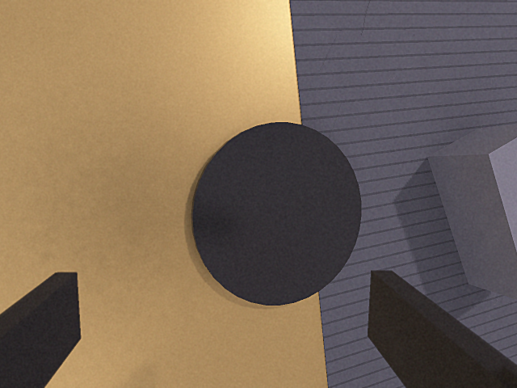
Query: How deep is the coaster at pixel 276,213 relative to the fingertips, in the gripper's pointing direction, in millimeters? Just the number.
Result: 81
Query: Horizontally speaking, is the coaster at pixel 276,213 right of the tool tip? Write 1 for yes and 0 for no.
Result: 1
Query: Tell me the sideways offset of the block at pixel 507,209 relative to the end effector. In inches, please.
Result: 6.1 right
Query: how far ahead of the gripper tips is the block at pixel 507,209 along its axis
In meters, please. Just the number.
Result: 0.081
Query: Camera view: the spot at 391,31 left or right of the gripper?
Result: right
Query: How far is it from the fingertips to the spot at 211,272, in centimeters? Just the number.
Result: 7.1
